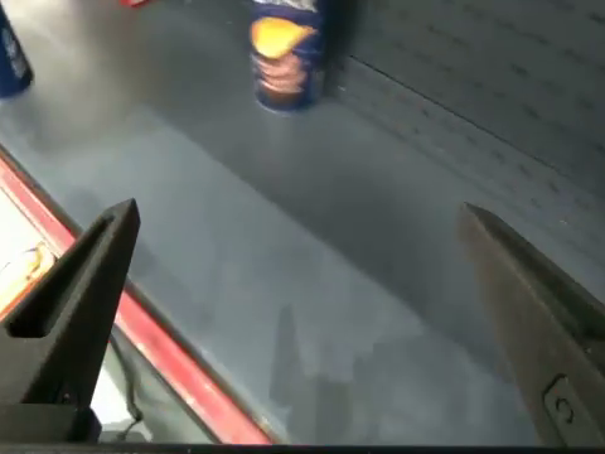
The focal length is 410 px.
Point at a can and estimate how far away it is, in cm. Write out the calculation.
Pixel: (288, 39)
Opposite edges: (252, 56), (322, 56)
Apparent span = 322 - 252 = 70 px
Physical span ~ 6.6 cm
Depth = focal length * physical span / apparent span = 410 * 6.6 / 70 = 38.7 cm
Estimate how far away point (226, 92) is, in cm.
45.6
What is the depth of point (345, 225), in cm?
37.8
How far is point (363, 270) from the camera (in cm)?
35.7
